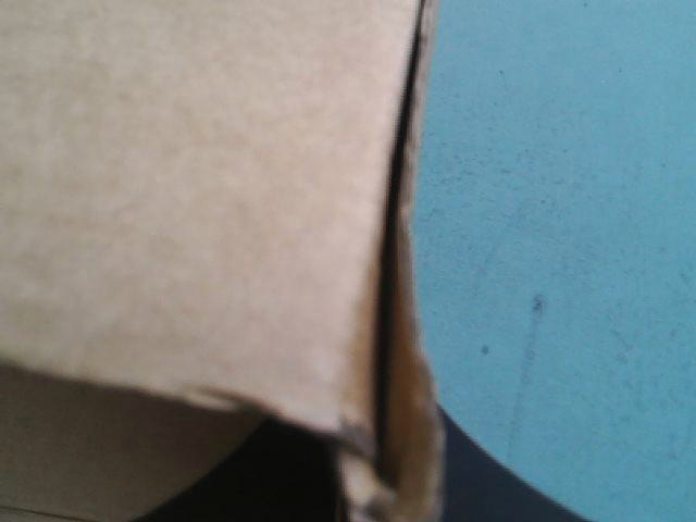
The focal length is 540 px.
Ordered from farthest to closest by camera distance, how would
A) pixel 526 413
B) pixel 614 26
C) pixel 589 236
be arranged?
pixel 614 26 > pixel 589 236 > pixel 526 413

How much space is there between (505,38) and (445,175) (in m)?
0.111

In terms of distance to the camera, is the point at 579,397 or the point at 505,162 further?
the point at 505,162

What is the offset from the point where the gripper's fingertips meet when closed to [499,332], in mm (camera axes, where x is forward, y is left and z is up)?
(139, -73, -15)

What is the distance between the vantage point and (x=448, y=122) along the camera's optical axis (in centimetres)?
31.0

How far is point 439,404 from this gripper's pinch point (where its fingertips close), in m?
0.137

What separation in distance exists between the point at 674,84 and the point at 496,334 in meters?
0.208

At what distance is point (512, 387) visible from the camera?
25.1cm

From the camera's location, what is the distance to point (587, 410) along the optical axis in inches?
9.83

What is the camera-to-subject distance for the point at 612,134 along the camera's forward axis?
317 millimetres

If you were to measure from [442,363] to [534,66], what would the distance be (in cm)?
19.6

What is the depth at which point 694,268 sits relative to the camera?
0.285 m

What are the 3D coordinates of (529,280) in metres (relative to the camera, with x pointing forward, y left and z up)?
(0.274, -0.092, -0.023)

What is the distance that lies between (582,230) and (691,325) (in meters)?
0.069

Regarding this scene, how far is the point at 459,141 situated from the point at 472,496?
260 millimetres

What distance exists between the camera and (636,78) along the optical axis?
33.6cm

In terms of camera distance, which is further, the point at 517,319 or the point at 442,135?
the point at 442,135

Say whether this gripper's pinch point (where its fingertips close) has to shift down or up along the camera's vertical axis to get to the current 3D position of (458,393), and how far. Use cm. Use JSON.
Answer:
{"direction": "down", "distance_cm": 4.0}

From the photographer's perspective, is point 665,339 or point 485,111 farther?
point 485,111

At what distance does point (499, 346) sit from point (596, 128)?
5.87 inches

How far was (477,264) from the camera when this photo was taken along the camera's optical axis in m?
0.275

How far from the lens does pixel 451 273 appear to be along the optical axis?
0.892ft

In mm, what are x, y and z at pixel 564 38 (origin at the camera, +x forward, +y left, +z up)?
(344, -138, 125)

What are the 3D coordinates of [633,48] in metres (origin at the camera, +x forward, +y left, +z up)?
(0.346, -0.183, 0.120)

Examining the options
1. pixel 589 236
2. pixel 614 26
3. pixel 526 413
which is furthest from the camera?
pixel 614 26

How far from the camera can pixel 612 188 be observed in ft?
0.988
